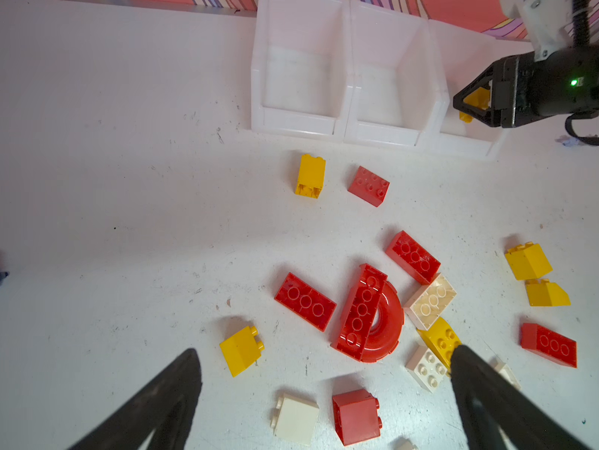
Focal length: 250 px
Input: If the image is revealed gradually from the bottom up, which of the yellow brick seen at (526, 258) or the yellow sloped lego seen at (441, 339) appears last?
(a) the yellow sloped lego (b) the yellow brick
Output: (b) the yellow brick
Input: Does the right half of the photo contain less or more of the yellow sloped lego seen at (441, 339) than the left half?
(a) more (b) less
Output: (a) more
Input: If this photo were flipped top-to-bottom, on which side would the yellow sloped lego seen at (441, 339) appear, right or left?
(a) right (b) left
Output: (a) right
